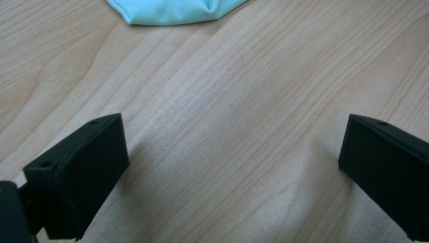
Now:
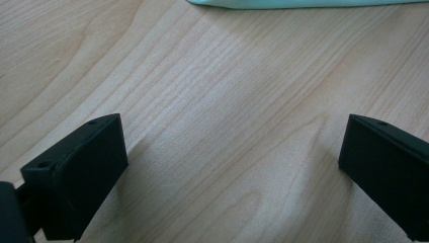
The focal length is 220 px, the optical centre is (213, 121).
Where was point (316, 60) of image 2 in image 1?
[293, 112]
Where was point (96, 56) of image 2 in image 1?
[49, 106]
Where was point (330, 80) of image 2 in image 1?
[308, 137]
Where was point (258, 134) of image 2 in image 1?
[222, 206]
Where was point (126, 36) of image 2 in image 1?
[84, 83]
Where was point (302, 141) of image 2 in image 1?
[271, 216]
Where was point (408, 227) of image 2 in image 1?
on the gripper
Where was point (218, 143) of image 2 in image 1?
[175, 218]
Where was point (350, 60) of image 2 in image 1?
[332, 111]
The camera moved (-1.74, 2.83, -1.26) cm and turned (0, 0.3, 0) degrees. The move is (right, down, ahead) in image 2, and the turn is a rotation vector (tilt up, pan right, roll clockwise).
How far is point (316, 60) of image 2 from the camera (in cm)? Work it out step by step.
Match in image 1: (293, 112)
Lens distortion: small
With the camera's turn undone = (293, 112) rotated by (0, -0.3, 0) degrees = (292, 112)
Disparity in y = 112 - 60 = 52 px
Pixels from centre = 112 - 121 = -9 px
Depth = (focal length * move down - pixels from centre * move ahead) / disparity = (220 * 2.83 - (-9) * (-1.26)) / 52 = (622.6 - 11.34) / 52 = 611.26 / 52 = 11.8 cm
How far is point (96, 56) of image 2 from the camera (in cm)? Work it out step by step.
Match in image 1: (49, 106)
Lens distortion: small
With the camera's turn undone = (49, 106) rotated by (0, -0.3, 0) degrees = (47, 106)
Disparity in y = 106 - 56 = 50 px
Pixels from centre = 106 - 121 = -15 px
Depth = (focal length * move down - pixels from centre * move ahead) / disparity = (220 * 2.83 - (-15) * (-1.26)) / 50 = (622.6 - 18.9) / 50 = 603.7 / 50 = 12.1 cm
